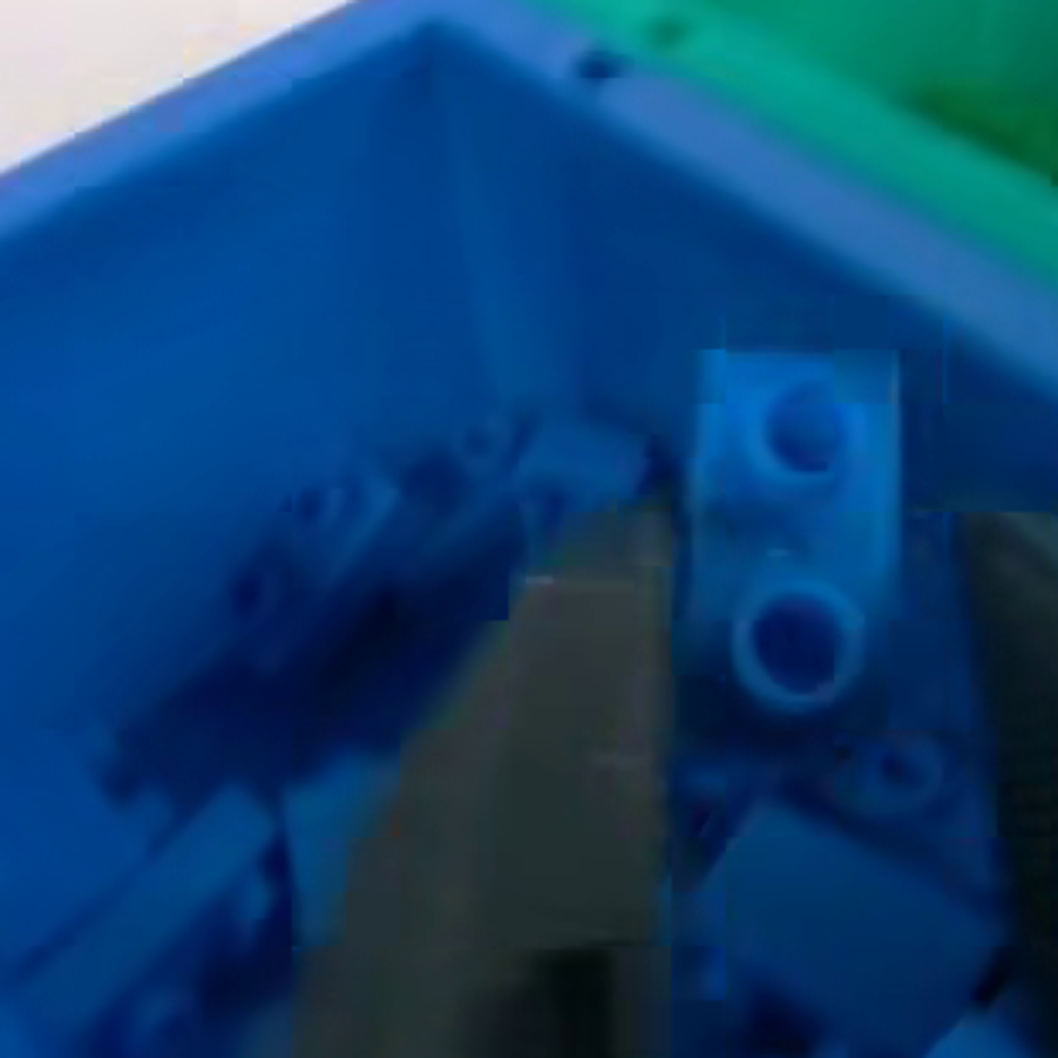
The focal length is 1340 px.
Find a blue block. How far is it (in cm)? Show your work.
Location: (788, 608)
Edges: (787, 717), (797, 358)
Span in the image = √((797 − 787)² + (717 − 358)²) = 359 px
Actual span ≈ 2.7 cm
Depth = focal length × actual span ÷ span in the image = 1340 × 2.7 ÷ 359 = 10.1 cm
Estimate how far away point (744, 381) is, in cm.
10.4
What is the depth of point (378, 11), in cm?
17.0
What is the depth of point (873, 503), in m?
0.097
